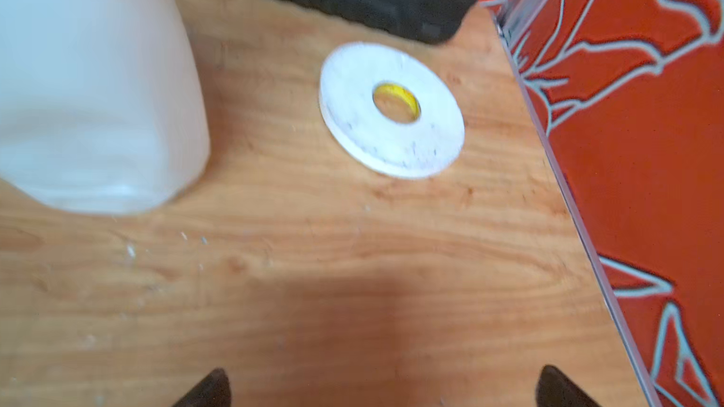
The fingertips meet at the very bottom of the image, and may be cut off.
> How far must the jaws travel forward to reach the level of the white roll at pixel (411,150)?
~6.4 inches
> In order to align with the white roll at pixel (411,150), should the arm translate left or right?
Right
